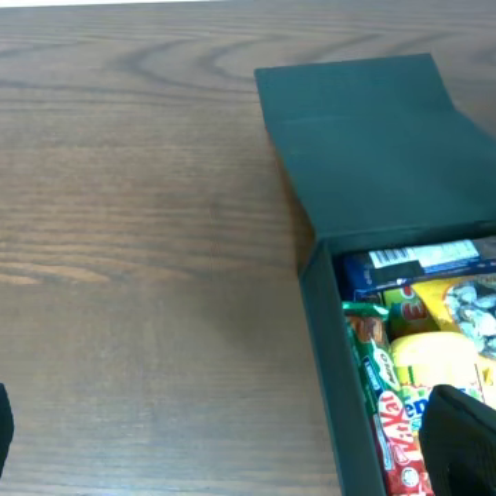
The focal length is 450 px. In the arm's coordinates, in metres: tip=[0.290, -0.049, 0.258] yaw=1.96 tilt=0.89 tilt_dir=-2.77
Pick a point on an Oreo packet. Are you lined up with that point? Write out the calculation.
Oreo packet: pixel (382, 269)
Going straight down, the gripper lands at: (204, 441)
Offset right in the image ≈ 0.126 m
Offset up in the image ≈ 0.113 m
Image right, in the arm's axes = (cos(yaw), sin(yaw)) = (cos(1.96), sin(1.96)) = (-0.379, 0.925)
Image up, in the arm's axes = (-sin(yaw), cos(yaw)) = (-0.925, -0.379)
Move = offset right × image right + offset up × image up = 0.126 × (-0.379, 0.925) + 0.113 × (-0.925, -0.379) = (-0.152, 0.074) m
Target = tip + move = (0.290, -0.049) + (-0.152, 0.074) = (0.138, 0.025) m
Distance to move = √((-0.152)² + 0.074²) = 0.169 m
Lined up (within 0.02 m)? 0.169 ≥ 0.02, so no
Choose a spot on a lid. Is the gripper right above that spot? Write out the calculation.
Lid: pixel (394, 164)
Going straight down, the gripper lands at: (204, 441)
Offset right in the image ≈ 0.162 m
Offset up in the image ≈ 0.221 m
Image right, in the arm's axes = (cos(yaw), sin(yaw)) = (cos(1.96), sin(1.96)) = (-0.379, 0.925)
Image up, in the arm's axes = (-sin(yaw), cos(yaw)) = (-0.925, -0.379)
Move = offset right × image right + offset up × image up = 0.162 × (-0.379, 0.925) + 0.221 × (-0.925, -0.379) = (-0.266, 0.066) m
Target = tip + move = (0.290, -0.049) + (-0.266, 0.066) = (0.024, 0.017) m
Distance to move = √((-0.266)² + 0.066²) = 0.274 m
Lined up (within 0.02 m)? 0.274 ≥ 0.02, so no
